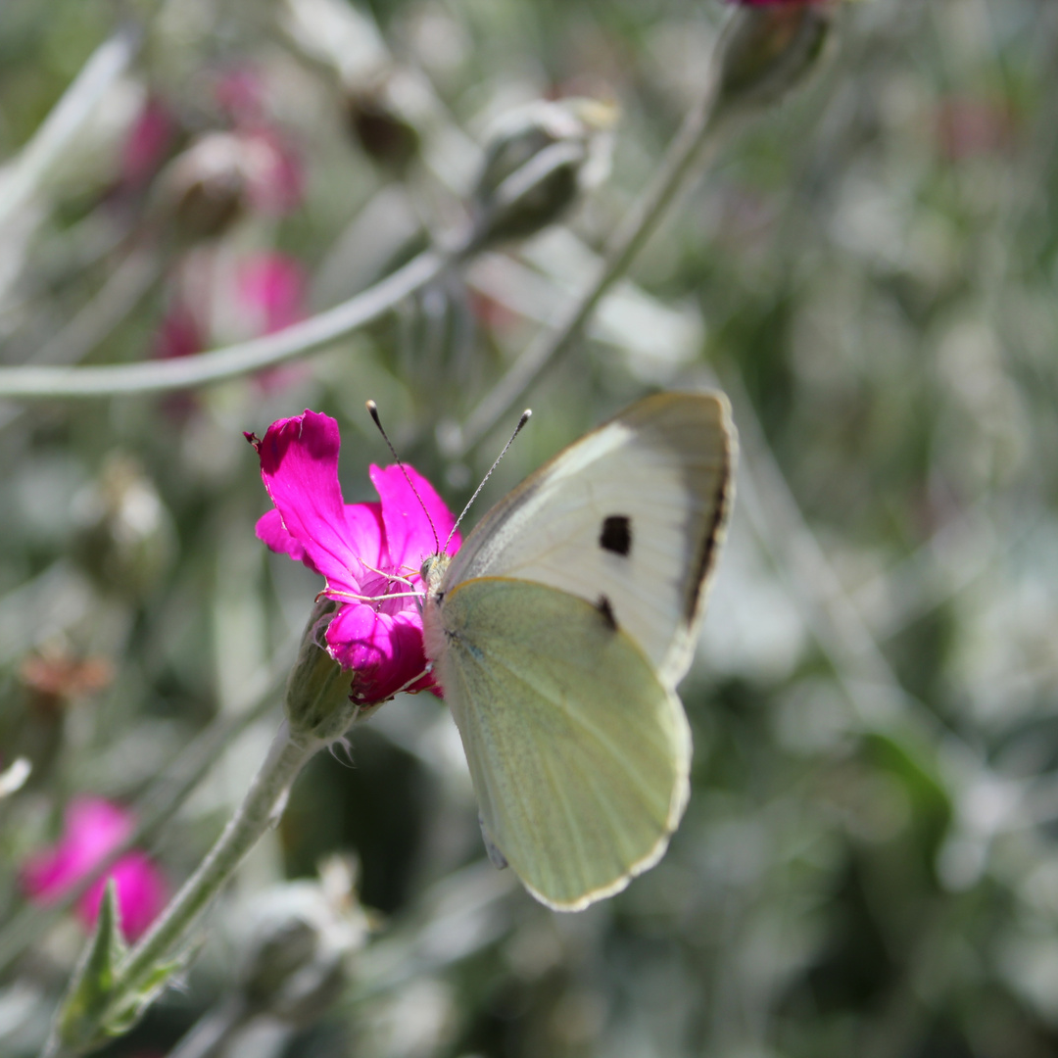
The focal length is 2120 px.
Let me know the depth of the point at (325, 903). I'd say 20.7 cm.
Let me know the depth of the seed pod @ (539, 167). I'd say 21.5 cm.
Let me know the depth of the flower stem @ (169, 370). I'd say 21.0 cm.
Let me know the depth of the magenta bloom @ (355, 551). I'd say 18.3 cm.
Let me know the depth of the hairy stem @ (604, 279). I'd say 20.9 cm.
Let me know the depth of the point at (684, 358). I'd say 28.2 cm.
